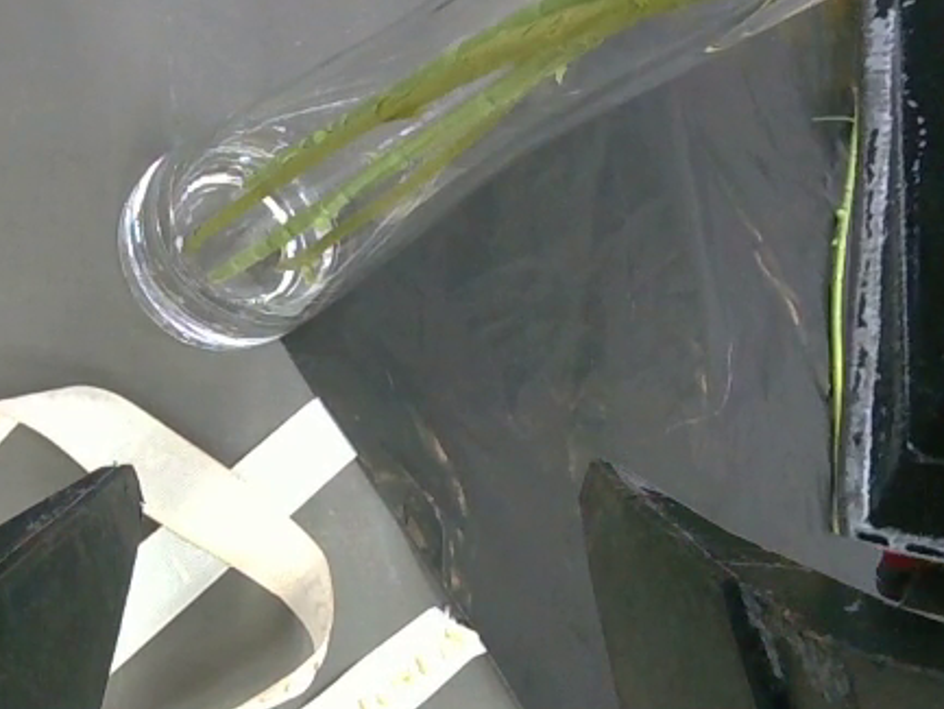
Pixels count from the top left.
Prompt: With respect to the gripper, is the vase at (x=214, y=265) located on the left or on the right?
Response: left

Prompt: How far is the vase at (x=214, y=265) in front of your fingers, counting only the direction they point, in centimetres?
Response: 11.5 centimeters

